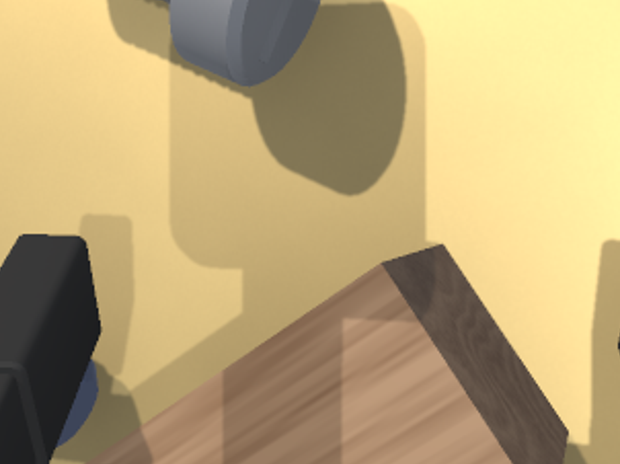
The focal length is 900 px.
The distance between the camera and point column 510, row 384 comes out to 13 cm.
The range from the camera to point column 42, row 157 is 18 cm.
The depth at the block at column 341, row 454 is 11 cm.
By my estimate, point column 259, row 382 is 12 cm from the camera.
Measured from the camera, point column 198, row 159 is 16 cm away.
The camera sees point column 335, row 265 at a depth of 16 cm.
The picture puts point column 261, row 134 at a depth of 16 cm.
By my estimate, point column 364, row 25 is 15 cm from the camera.
